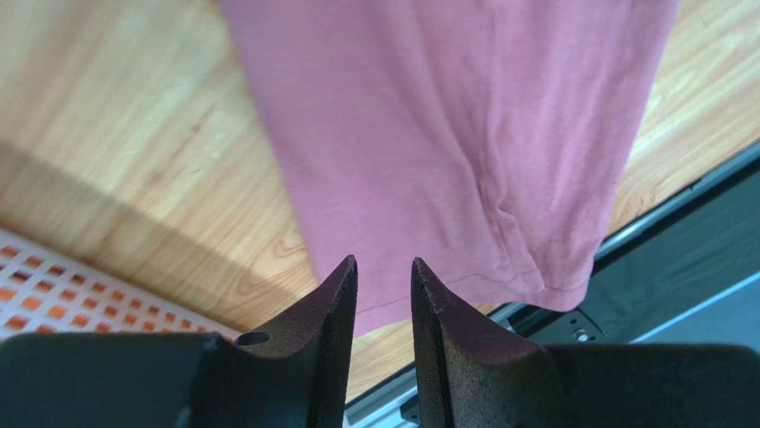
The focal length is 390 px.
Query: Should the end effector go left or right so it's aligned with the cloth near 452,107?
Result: right
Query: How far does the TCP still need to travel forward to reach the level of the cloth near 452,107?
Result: 9.6 centimeters
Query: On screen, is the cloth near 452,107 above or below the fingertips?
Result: above
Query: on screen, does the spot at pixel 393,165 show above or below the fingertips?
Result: above
